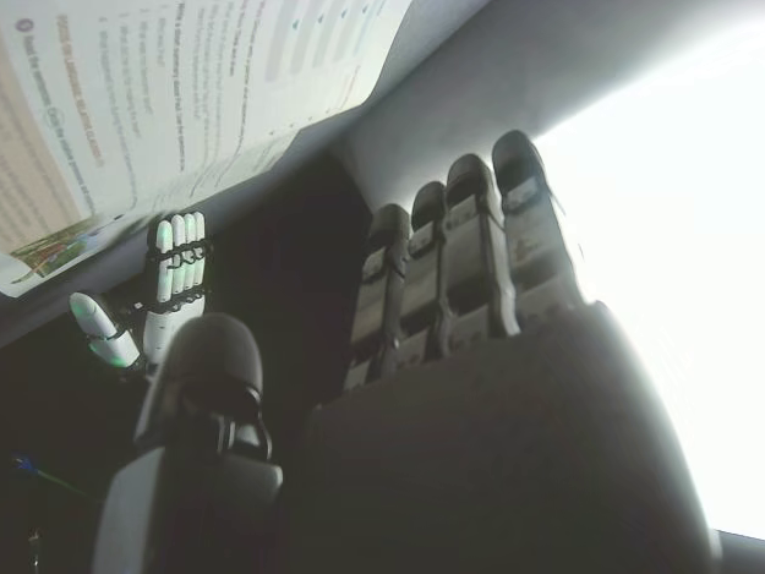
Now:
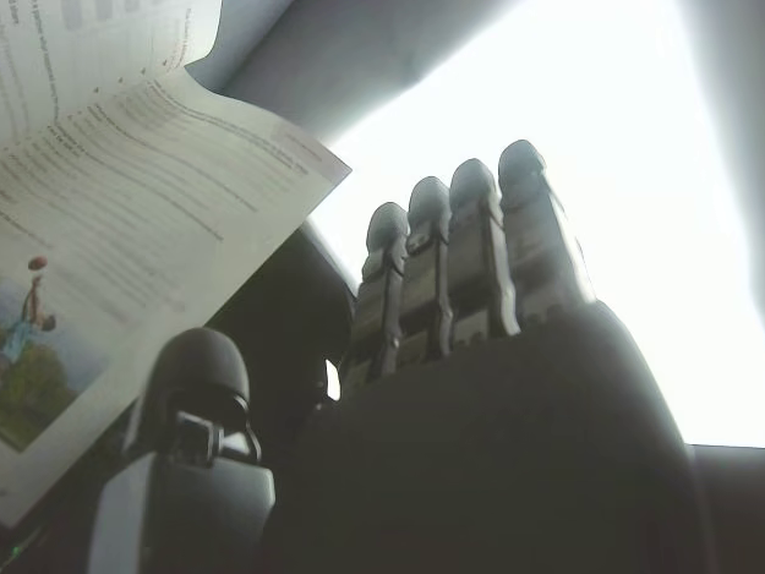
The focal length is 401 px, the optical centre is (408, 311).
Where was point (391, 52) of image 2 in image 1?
[518, 104]
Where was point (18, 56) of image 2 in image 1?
[225, 103]
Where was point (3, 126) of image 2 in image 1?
[196, 160]
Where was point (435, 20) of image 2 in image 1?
[568, 76]
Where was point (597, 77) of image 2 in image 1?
[742, 140]
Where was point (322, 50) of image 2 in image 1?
[449, 101]
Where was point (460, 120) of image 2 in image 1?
[581, 172]
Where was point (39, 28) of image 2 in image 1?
[246, 80]
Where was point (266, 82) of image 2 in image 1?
[390, 127]
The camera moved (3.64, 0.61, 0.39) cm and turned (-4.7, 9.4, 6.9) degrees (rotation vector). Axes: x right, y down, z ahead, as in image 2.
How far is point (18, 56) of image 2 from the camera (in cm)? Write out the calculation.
Match in image 1: (225, 103)
Lens distortion: too large to triangulate
Depth by eye ≈ 17.2 cm
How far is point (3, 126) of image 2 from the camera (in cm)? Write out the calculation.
Match in image 1: (196, 160)
Lens distortion: too large to triangulate
Depth by eye ≈ 19.5 cm
